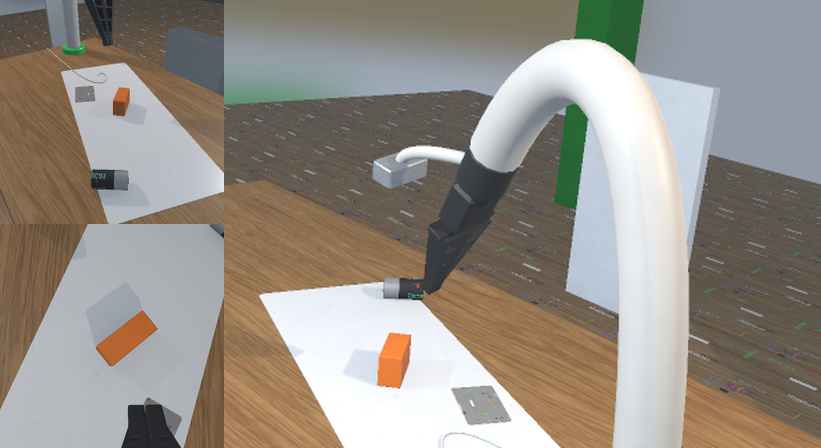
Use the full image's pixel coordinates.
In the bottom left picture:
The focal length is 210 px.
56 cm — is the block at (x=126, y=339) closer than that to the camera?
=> Yes
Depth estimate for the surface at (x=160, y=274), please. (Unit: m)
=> 0.30 m
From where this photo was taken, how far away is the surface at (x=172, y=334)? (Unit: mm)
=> 291 mm
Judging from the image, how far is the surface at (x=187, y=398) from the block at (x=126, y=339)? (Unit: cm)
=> 12 cm
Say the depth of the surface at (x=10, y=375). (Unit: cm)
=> 26 cm
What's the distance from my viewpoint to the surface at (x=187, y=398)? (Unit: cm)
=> 28 cm
